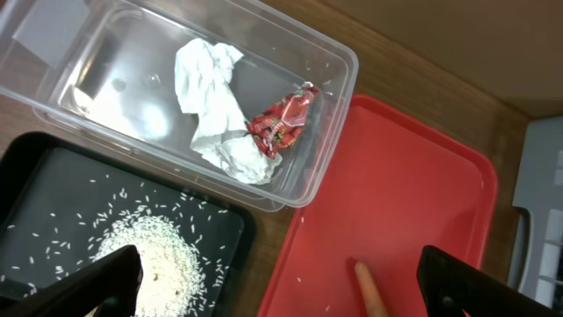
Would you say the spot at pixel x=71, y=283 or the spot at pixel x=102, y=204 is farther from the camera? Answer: The spot at pixel x=102, y=204.
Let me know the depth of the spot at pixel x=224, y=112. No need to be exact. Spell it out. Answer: Thirty-three centimetres.
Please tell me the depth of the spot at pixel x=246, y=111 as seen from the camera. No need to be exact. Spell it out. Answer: Thirty-eight centimetres.
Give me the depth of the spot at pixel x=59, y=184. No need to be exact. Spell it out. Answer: Thirty-two centimetres.
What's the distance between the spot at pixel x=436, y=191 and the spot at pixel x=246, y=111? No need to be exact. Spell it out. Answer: Thirty-one centimetres.
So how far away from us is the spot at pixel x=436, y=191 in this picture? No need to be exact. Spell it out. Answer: Forty-four centimetres.
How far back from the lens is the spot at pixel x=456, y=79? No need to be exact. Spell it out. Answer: Forty-eight centimetres.
